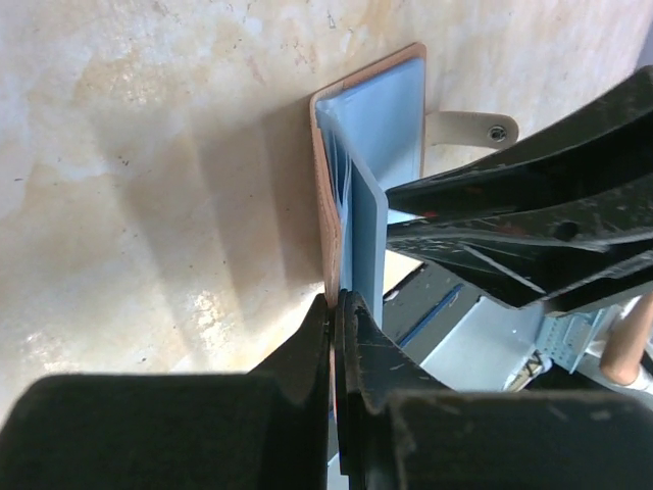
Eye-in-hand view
pixel 460,121 camera range	23.7 centimetres.
camera range gap pixel 255,360 over pixel 43,291	9.2 centimetres.
farther of pixel 499,324 and pixel 287,310	Pixel 499,324.
